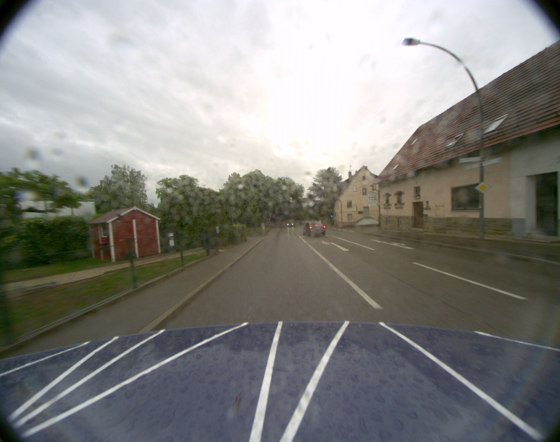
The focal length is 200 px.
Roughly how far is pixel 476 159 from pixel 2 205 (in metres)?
18.2

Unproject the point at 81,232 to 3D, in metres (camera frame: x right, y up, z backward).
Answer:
(-9.39, -0.46, -9.27)

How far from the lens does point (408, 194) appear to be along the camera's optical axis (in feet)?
56.0

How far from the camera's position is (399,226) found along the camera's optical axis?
61.6ft

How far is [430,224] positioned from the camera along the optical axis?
14598 mm

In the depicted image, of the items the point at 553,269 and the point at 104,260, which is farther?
the point at 104,260

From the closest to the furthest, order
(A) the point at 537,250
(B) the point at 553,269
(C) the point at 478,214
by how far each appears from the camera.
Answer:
(B) the point at 553,269
(A) the point at 537,250
(C) the point at 478,214

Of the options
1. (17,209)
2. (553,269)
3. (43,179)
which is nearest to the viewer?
(17,209)

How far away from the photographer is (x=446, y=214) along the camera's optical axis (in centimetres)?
1315

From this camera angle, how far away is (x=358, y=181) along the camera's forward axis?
3625 centimetres

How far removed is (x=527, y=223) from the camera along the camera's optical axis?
8.88 meters

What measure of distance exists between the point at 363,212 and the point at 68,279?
37.4 m

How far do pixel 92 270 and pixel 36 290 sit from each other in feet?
5.75

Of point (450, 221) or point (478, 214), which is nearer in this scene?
point (478, 214)

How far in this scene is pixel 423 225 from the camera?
1572cm

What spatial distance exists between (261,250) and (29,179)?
8.97 m

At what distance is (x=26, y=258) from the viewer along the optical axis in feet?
26.1

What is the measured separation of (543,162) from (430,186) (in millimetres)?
6384

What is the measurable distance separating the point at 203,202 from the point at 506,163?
15.3m

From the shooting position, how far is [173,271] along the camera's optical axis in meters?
6.70

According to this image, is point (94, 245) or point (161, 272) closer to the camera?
point (161, 272)

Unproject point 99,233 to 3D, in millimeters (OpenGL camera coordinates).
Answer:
(-7668, -417, -8292)

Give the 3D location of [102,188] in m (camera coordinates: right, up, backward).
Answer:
(-36.23, 7.10, -39.85)
